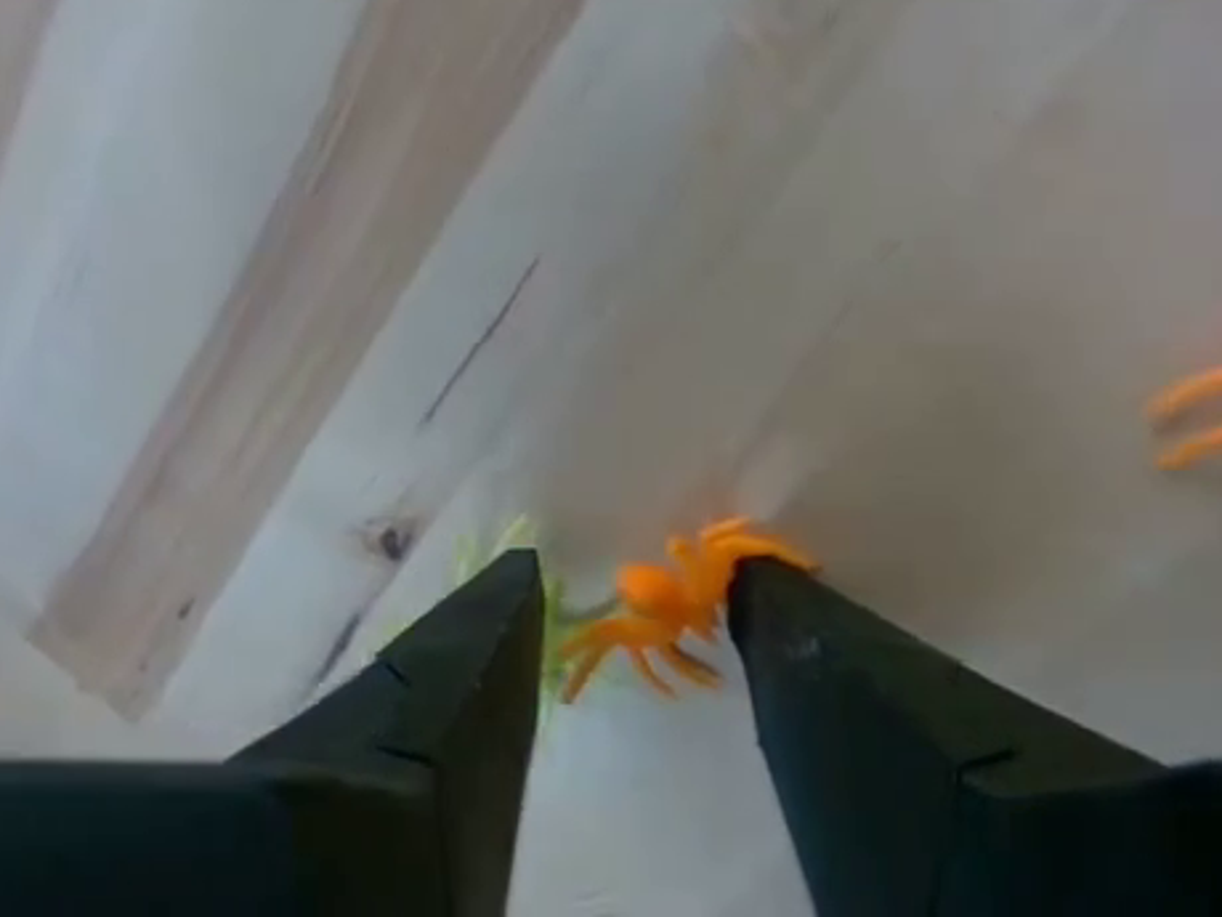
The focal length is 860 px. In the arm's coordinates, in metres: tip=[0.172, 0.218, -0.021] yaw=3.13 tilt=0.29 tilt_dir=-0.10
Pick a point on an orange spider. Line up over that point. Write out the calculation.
Orange spider: pixel (670, 599)
Where the gripper would land: (658, 595)
Error right in the picture ≈ 0.004 m
Error up in the picture ≈ 0.005 m
Picture right, in the arm's axes = (cos(yaw), sin(yaw)) = (cos(3.13), sin(3.13)) = (-1.000, 0.012)
Picture up, in the arm's axes = (-sin(yaw), cos(yaw)) = (-0.012, -1.000)
Move = error right × picture right + error up × picture up = 0.004 × (-1.000, 0.012) + 0.005 × (-0.012, -1.000) = (-0.004, -0.005) m
New position = tip + move = (0.172, 0.218) + (-0.004, -0.005) = (0.168, 0.213) m
Distance to move = √((-0.004)² + (-0.005)²) = 0.006 m
Lined up to begin with (within 0.02 m)? 0.006 < 0.02, so yes
